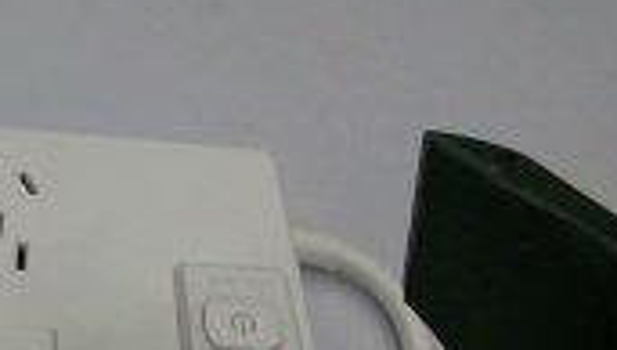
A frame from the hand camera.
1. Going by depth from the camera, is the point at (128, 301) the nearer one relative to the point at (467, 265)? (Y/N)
N
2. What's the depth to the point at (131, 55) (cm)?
roughly 27.5 centimetres
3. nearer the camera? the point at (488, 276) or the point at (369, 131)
the point at (488, 276)
